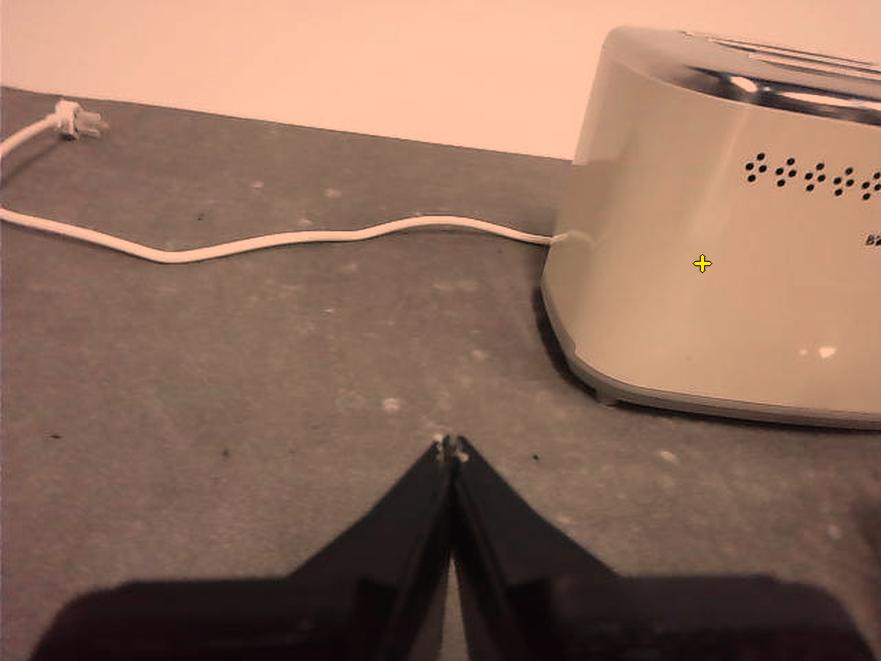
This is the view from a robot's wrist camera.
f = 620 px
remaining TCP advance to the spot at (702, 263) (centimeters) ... 17.2
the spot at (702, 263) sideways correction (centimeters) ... right 11.8
